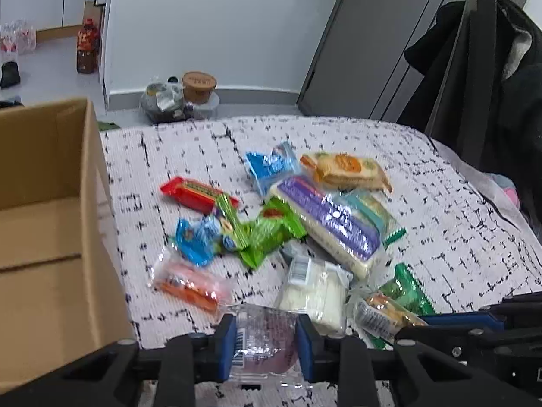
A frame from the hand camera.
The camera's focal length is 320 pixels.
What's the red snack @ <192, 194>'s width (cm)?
2.6 centimeters.
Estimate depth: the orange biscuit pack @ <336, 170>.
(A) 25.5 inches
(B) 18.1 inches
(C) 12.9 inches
C
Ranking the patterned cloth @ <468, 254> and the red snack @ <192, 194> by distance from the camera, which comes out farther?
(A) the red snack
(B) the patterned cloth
B
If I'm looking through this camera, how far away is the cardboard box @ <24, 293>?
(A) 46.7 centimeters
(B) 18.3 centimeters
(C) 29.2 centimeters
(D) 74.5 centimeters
B
